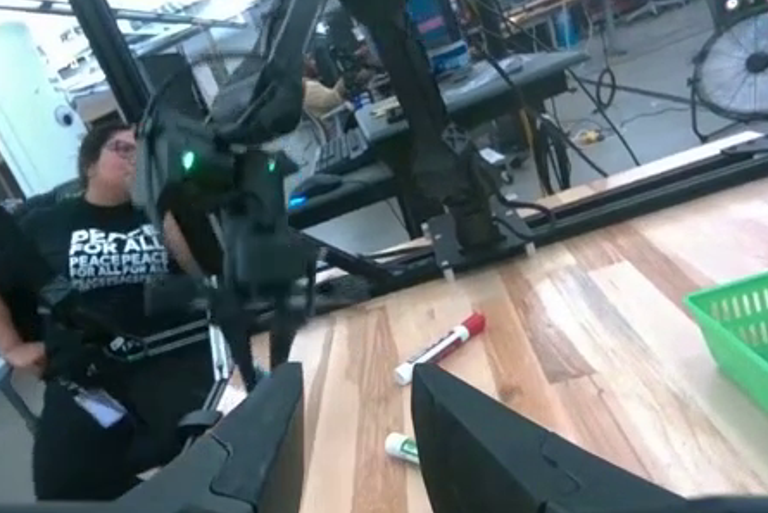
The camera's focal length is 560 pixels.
Please estimate the fingertips' distance from the green marker at 399,444. Use a full sentence.
=> The distance from the fingertips to the green marker at 399,444 is 38.0 cm.
